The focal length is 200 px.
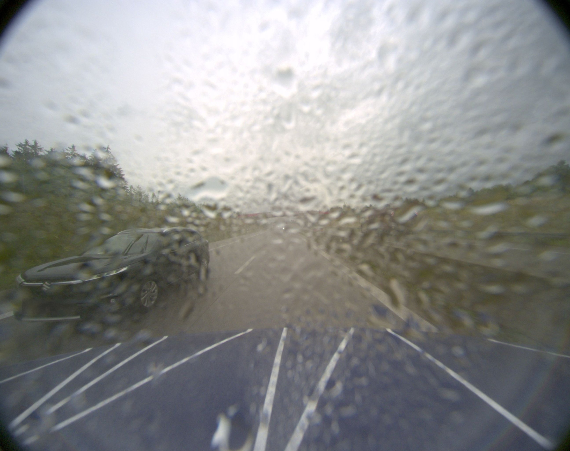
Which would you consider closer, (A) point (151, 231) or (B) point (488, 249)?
(B) point (488, 249)

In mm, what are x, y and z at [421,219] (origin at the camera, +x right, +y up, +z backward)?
(11294, 711, -16729)

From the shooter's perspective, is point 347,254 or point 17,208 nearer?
point 347,254

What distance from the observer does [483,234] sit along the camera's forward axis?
1632cm

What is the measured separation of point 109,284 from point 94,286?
0.18 meters

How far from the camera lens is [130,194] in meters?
27.6

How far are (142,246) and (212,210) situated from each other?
5896 centimetres

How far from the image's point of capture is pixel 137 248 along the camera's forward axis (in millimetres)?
5496

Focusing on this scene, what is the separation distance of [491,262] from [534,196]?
22532mm

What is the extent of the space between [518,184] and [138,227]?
135 feet

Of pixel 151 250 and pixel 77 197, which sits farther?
pixel 77 197

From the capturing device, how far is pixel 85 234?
1395cm

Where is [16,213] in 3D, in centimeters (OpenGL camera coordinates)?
(-1610, 88, -1196)

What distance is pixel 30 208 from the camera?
43.0 ft

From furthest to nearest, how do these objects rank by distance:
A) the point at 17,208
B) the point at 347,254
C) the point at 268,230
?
the point at 17,208 > the point at 347,254 > the point at 268,230

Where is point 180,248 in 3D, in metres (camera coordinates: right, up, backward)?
(-2.86, -0.57, -5.41)

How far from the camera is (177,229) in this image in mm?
25513

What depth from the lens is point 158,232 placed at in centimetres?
1986

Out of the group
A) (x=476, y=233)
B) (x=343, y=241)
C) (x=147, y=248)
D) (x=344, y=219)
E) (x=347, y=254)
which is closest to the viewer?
(x=147, y=248)

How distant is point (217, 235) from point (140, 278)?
32.2 metres

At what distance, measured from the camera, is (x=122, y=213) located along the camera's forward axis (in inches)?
804

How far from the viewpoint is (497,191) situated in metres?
25.3

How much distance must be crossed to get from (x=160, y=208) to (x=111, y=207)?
13.3 metres
